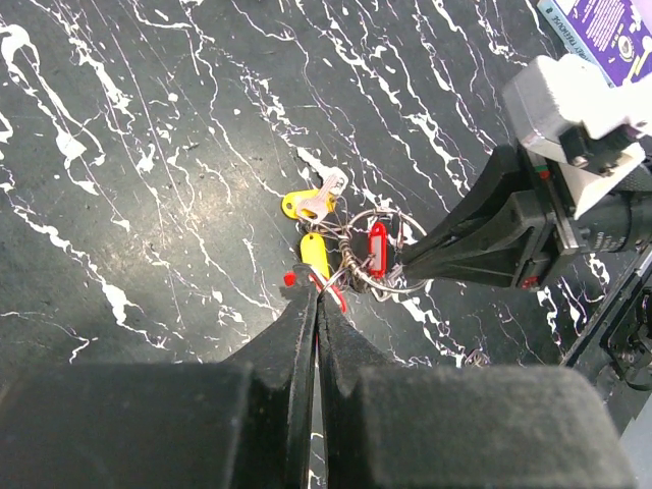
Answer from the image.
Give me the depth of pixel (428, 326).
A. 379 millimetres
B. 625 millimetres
A

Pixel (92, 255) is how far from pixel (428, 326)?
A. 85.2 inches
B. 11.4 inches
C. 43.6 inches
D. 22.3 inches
B

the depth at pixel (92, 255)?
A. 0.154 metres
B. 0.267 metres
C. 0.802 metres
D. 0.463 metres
B

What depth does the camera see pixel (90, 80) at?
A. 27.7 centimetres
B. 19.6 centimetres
A

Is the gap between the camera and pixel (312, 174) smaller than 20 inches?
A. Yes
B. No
A

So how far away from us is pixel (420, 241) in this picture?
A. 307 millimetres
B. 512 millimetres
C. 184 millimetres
A

